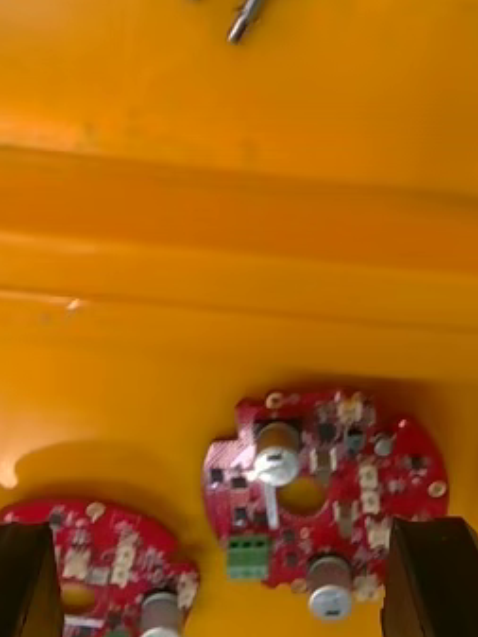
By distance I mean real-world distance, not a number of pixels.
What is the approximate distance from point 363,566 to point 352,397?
7.6 cm

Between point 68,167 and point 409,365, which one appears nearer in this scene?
point 409,365

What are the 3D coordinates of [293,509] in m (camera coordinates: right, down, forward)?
(0.021, 0.071, 0.298)

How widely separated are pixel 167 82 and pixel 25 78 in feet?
0.15

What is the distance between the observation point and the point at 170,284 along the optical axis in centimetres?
18.9

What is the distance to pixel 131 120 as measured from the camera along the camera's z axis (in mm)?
233

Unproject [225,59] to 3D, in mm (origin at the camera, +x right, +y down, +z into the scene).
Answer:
(-4, -82, 227)

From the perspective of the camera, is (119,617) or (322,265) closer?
(322,265)

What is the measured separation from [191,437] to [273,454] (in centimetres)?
3.6

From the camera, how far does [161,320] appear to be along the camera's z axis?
193mm

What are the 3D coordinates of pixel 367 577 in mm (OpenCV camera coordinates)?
(49, 98, 306)

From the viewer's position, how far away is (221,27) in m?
0.22

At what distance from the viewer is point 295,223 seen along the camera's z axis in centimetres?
21.4

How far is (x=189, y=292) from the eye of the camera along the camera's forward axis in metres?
0.19

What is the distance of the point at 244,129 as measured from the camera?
0.779ft

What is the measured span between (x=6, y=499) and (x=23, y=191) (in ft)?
0.45

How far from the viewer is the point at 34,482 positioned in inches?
11.42

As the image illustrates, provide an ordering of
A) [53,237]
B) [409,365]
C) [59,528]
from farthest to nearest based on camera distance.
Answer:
[59,528]
[409,365]
[53,237]

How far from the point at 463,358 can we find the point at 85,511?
0.487 feet

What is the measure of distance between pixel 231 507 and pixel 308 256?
13.7 cm

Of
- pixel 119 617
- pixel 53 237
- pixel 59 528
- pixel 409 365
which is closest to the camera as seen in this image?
pixel 53 237

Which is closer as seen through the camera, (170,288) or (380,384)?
(170,288)

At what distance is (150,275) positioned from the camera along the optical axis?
18.7 centimetres
